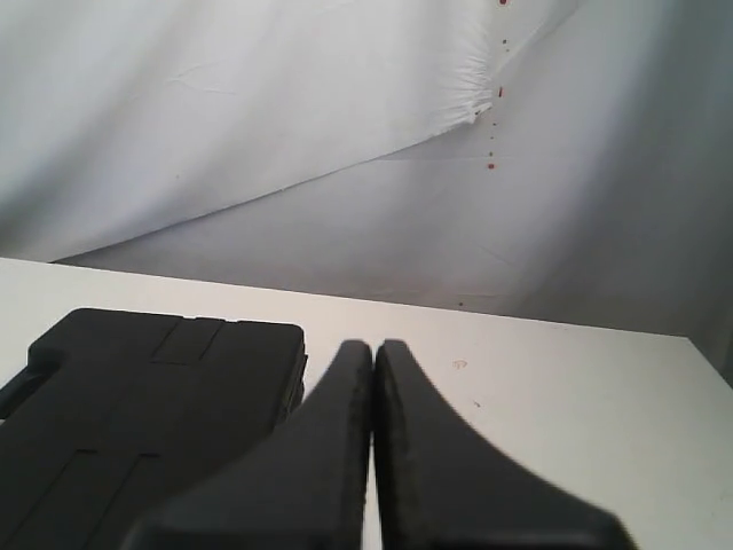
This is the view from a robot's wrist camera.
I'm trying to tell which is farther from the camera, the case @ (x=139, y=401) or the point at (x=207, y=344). The point at (x=207, y=344).
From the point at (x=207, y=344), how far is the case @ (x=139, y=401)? 8.7cm.
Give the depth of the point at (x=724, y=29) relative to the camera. 79.9cm.
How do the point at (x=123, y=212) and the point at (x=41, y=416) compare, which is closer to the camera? The point at (x=41, y=416).
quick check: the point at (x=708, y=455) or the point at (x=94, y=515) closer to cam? The point at (x=94, y=515).
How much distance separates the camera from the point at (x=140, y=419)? 38.5cm.
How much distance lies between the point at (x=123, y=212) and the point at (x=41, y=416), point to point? 60.7cm.
